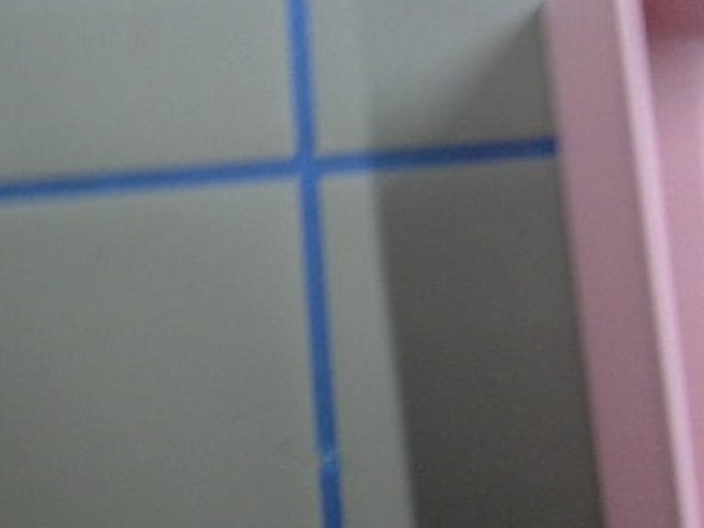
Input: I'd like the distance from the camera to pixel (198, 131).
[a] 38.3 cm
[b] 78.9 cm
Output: a
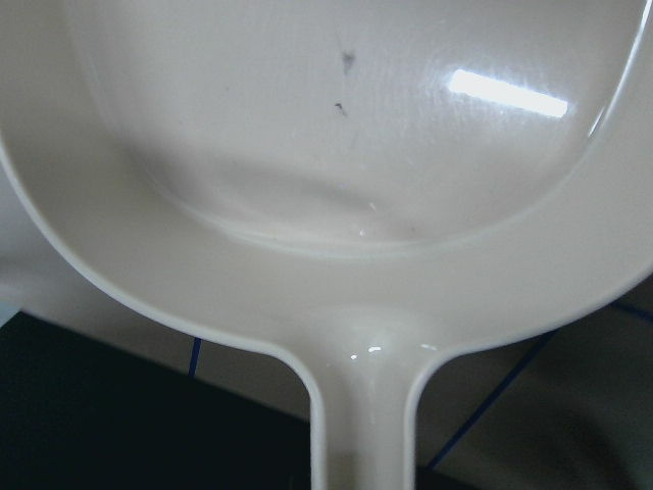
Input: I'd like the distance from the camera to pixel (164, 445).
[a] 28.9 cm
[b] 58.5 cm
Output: b
